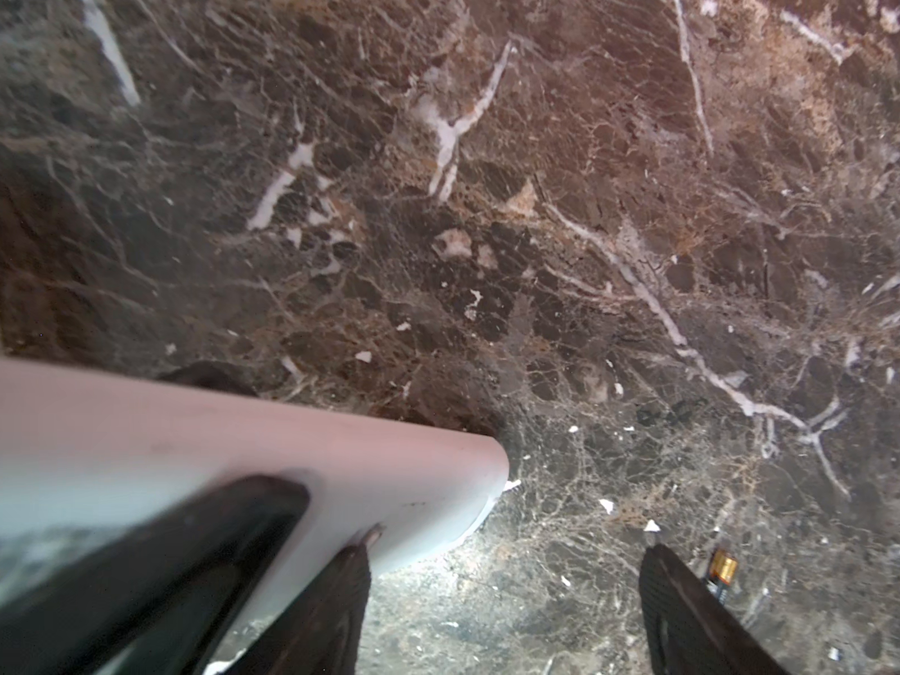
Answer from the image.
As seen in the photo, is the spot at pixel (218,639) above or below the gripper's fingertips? below
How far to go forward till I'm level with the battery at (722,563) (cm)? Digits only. 6.6
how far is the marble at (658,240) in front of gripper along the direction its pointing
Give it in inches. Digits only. 4.8
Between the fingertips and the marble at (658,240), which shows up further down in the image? the fingertips
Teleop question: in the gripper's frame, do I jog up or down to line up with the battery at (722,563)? down
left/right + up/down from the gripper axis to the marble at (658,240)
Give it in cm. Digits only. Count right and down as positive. +7.8, -4.9
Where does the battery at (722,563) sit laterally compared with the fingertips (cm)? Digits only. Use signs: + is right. +11.6
